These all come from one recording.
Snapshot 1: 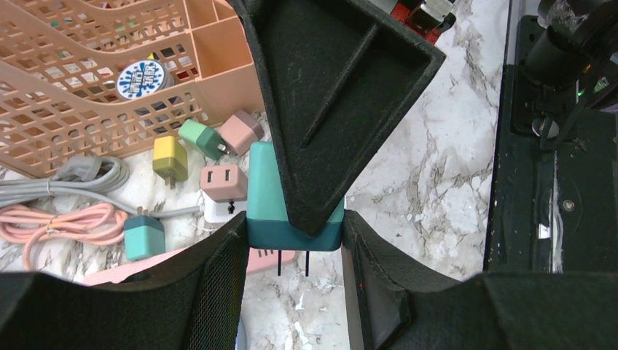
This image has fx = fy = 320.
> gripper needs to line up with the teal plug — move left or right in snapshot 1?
left
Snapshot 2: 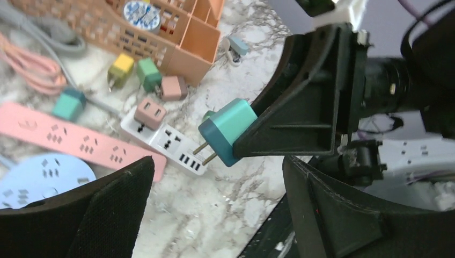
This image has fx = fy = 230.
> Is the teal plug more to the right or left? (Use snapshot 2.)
left
